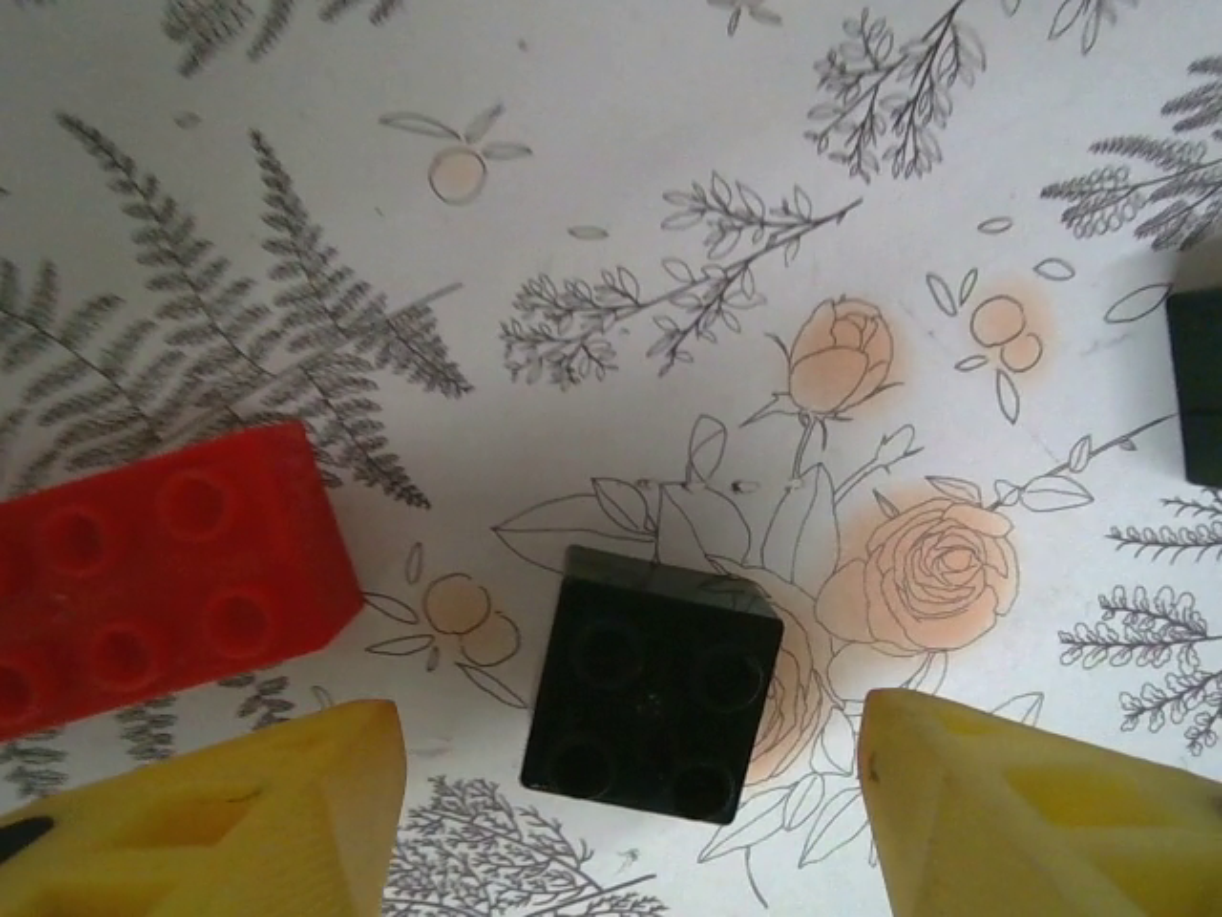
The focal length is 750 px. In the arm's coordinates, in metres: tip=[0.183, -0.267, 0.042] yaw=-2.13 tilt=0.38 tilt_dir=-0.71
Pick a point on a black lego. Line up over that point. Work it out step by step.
Black lego: at (653, 682)
Spot straight below the gripper: (627, 705)
Offset right in the image ~ 0.004 m
Offset up in the image ~ 0.004 m
Image right, in the arm's axes = (cos(yaw), sin(yaw)) = (cos(-2.13), sin(-2.13)) = (-0.531, -0.848)
Image up, in the arm's axes = (-sin(yaw), cos(yaw)) = (0.848, -0.531)
Move = offset right * image right + offset up * image up = 0.004 * (-0.531, -0.848) + 0.004 * (0.848, -0.531) = (0.001, -0.006) m
Target = tip + move = (0.183, -0.267) + (0.001, -0.006) = (0.184, -0.273) m
Length of the move = sqrt(0.001**2 + (-0.006)**2) = 0.006 m
Already lined up (within 0.02 m)? 0.006 < 0.02, so yes
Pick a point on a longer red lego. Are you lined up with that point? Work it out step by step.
Longer red lego: at (163, 574)
Spot straight below the gripper: (627, 705)
Offset right in the image ~ -0.061 m
Offset up in the image ~ 0.021 m
Image right, in the arm's axes = (cos(yaw), sin(yaw)) = (cos(-2.13), sin(-2.13)) = (-0.531, -0.848)
Image up, in the arm's axes = (-sin(yaw), cos(yaw)) = (0.848, -0.531)
Move = offset right * image right + offset up * image up = -0.061 * (-0.531, -0.848) + 0.021 * (0.848, -0.531) = (0.050, 0.041) m
Target = tip + move = (0.183, -0.267) + (0.050, 0.041) = (0.233, -0.226) m
Length of the move = sqrt(0.050**2 + 0.041**2) = 0.065 m
Lined up (within 0.02 m)? 0.065 >= 0.02, so no
